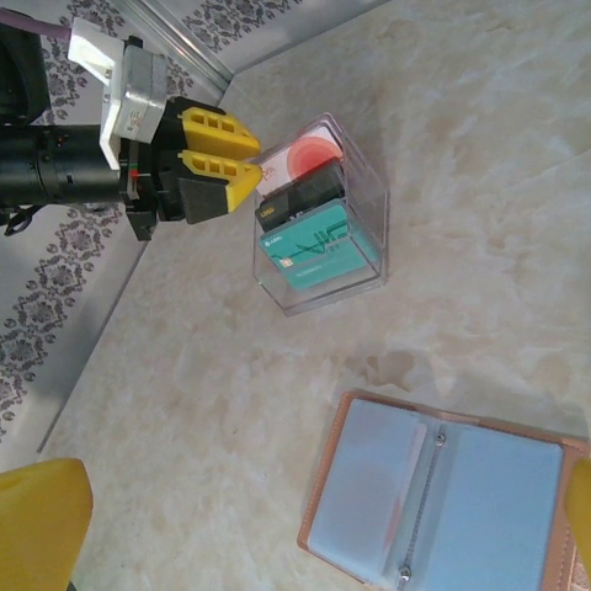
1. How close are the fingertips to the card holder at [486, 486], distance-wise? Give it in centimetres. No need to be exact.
approx. 18 centimetres
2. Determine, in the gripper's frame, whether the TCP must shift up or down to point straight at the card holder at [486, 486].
down
